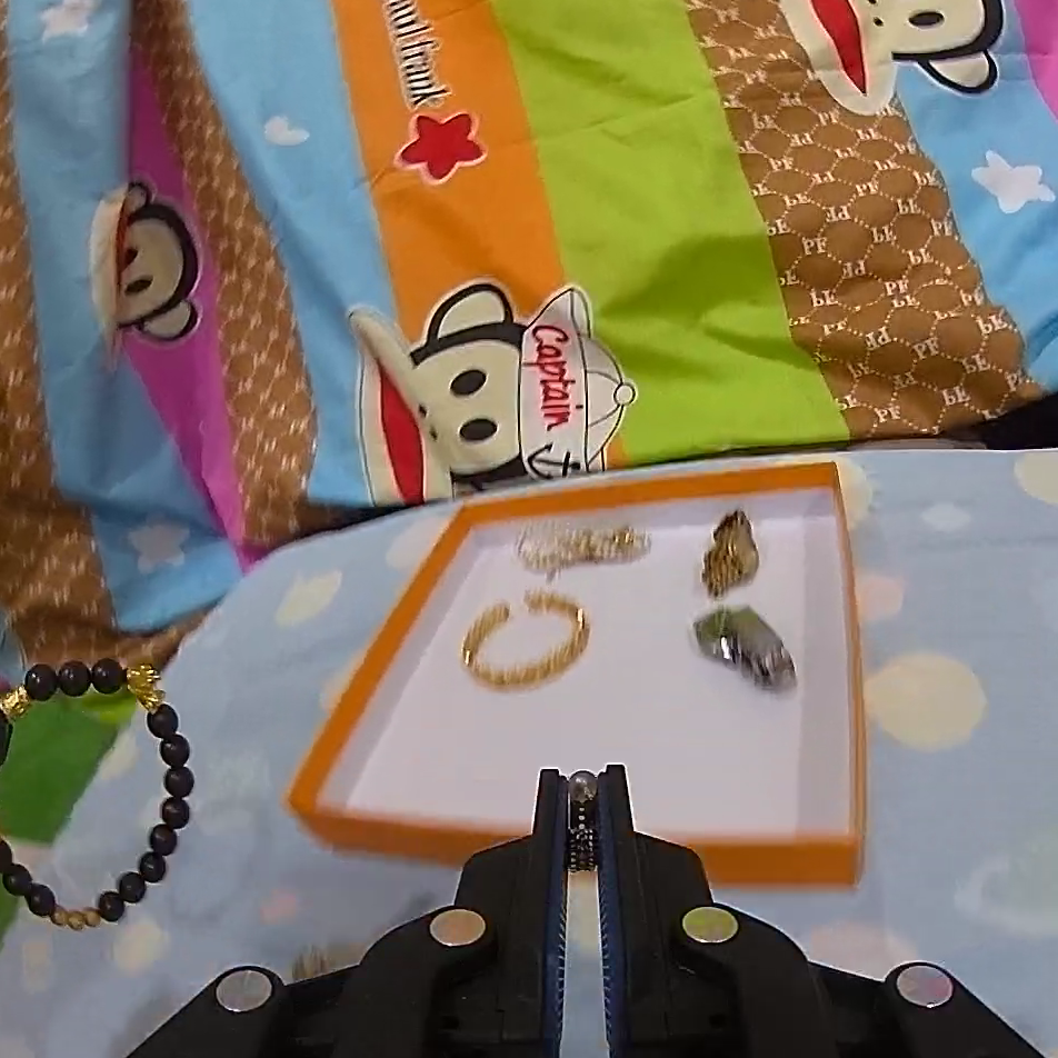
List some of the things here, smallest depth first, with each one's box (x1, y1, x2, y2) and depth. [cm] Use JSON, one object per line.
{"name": "orange and white tray", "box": [287, 461, 866, 885], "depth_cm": 28.8}
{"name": "gold jewelry piece", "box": [461, 591, 590, 690], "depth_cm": 30.7}
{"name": "gold jewelry piece", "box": [701, 509, 760, 599], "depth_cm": 31.3}
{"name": "gold jewelry piece", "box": [517, 525, 649, 579], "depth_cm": 36.8}

